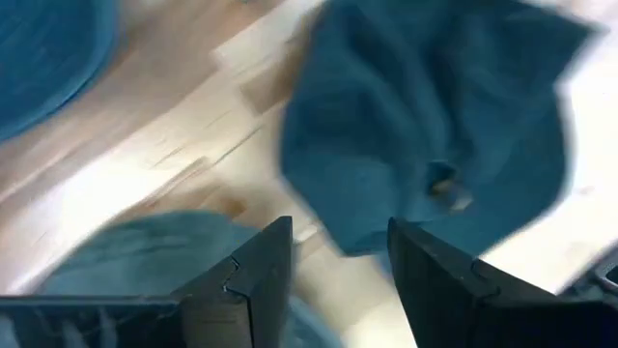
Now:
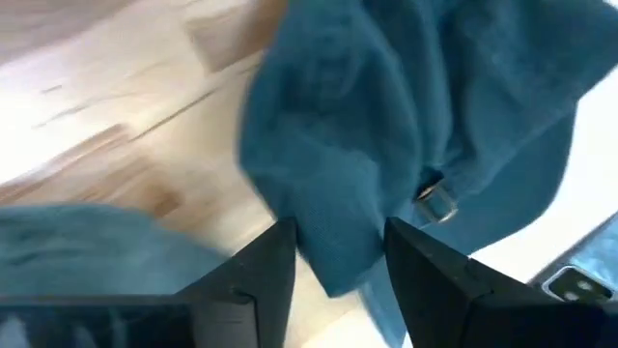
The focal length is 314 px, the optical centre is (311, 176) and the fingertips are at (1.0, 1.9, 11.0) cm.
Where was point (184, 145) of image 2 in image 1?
[244, 167]
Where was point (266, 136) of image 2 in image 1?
[297, 153]
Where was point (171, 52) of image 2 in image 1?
[231, 106]
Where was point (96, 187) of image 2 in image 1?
[189, 202]
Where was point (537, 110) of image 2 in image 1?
[517, 105]
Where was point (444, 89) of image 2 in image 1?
[434, 101]
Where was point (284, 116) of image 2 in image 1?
[308, 138]
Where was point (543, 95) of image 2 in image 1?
[520, 95]
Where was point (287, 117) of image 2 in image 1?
[310, 138]
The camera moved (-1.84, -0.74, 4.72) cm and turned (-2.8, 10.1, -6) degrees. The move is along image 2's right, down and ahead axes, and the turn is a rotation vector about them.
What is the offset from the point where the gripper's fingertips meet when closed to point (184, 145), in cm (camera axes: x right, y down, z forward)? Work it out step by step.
Same point in image 1: (244, 167)
Lens distortion: small
With the camera's turn undone = (244, 167) rotated by (2.8, -10.1, 6) degrees = (185, 140)
Disparity in y = 140 - 145 = -5 px, too small to triangulate
Estimated depth ≈ 13.9 cm
Right of the camera = (x - centre x) · depth / focal length = (184 - 311) · 13.9 / 314 = -5.6 cm
Down from the camera = (y - centre y) · depth / focal length = (145 - 176) · 13.9 / 314 = -1.4 cm
Offset = (right, down, depth) - fingertips = (-5.6, -1.4, 13.9) - (1.0, 1.9, 11.0) = (-6.6, -3.3, 2.9) cm
Between the fingers? no
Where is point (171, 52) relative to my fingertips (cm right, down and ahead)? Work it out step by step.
Same point in image 1: (231, 106)
Lens distortion: small
With the camera's turn undone = (231, 106) rotated by (2.8, -10.1, 6) degrees = (177, 73)
Disparity in y = 73 - 52 = 21 px
Pixels from centre = 73 - 176 = -103 px
Depth = (focal length · move down - pixels from centre · move ahead) / disparity = (314 · (-0.74) - (-103) · 4.72) / 21 = (-232.36 - (-486.16)) / 21 = 253.8 / 21 = 12.1 cm
Right of the camera = (x - centre x) · depth / focal length = (171 - 311) · 12.1 / 314 = -5.4 cm
Down from the camera = (y - centre y) · depth / focal length = (52 - 176) · 12.1 / 314 = -4.8 cm
Offset = (right, down, depth) - fingertips = (-5.4, -4.8, 12.1) - (1.0, 1.9, 11.0) = (-6.4, -6.7, 1.1) cm
Between the fingers? no
